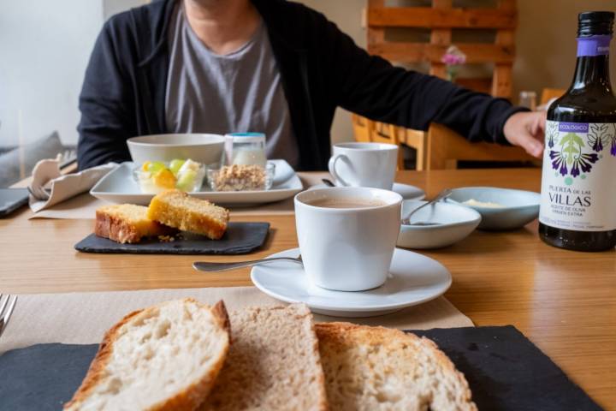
The object referred to as the coffee cup saucer seen at (365, 303) is roughly 15 cm long.
Between the white plate seen at (133, 193) and the coffee cup saucer seen at (365, 303), the distance is 44 cm.
The range from the camera to the white plate seen at (133, 193) is 99 cm.
